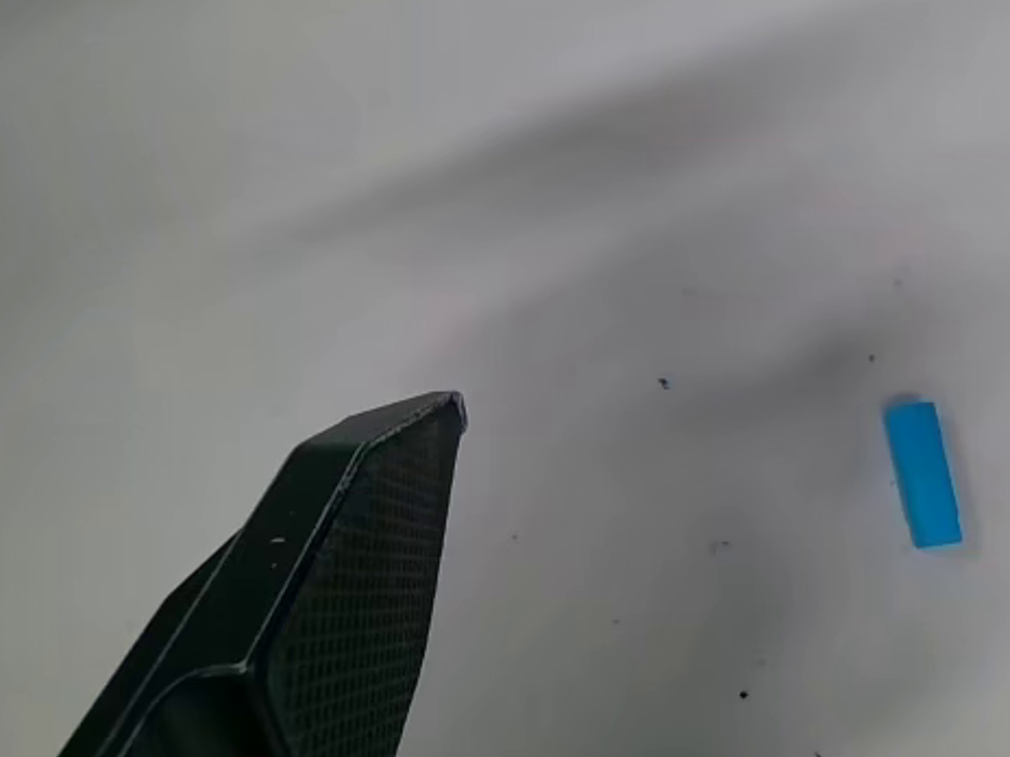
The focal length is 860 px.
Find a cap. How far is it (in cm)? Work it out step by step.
Pixel: (924, 470)
Endpoints: (907, 402), (938, 544)
Size in the image = √((938 - 907)² + (544 - 402)²) = 145 px
Physical size ≈ 3.4 cm
Depth = focal length × physical size / size in the image = 860 × 3.4 / 145 = 20.2 cm
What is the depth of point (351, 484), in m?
0.071
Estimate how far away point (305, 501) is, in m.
0.070
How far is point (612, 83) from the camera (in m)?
0.224
